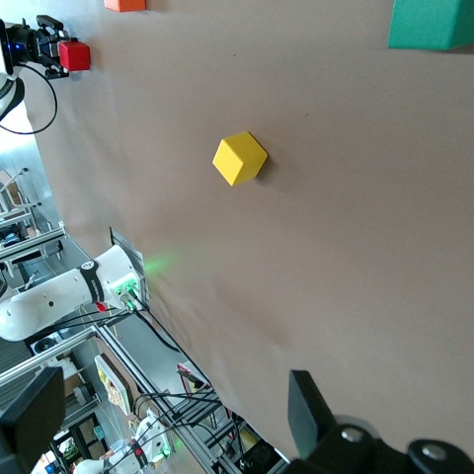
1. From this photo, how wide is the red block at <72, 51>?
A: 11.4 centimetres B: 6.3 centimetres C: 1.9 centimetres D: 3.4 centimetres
B
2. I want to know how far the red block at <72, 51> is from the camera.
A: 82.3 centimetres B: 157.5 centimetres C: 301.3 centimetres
A
